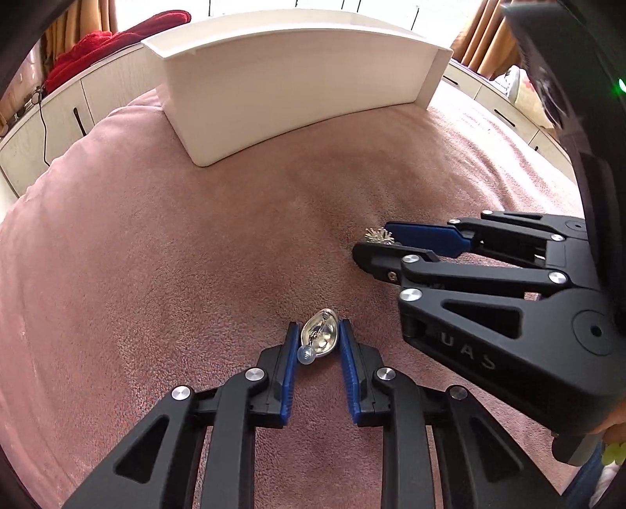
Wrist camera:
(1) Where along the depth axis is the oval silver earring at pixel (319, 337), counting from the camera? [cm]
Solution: ~11.1 centimeters
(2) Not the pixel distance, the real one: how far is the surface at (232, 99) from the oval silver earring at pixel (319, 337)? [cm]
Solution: ~15.2 centimeters
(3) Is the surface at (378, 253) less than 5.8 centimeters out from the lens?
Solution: nope
